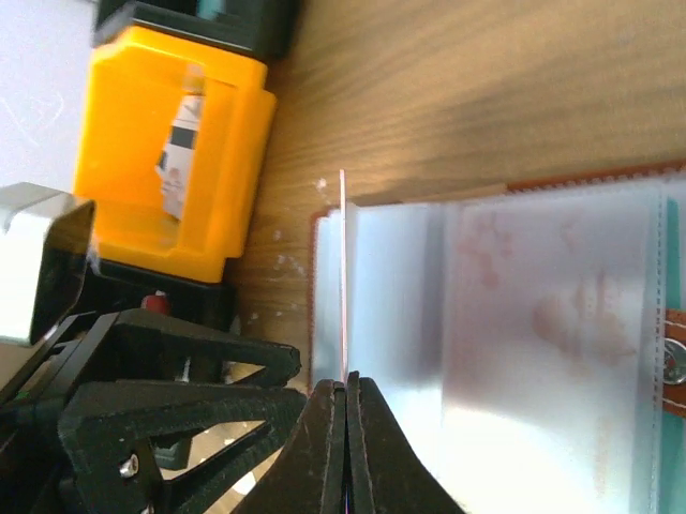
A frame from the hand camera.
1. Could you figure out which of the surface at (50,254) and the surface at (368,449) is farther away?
surface at (50,254)
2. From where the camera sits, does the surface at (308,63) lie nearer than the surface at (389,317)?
No.
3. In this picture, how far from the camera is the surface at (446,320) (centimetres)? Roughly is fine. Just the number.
14
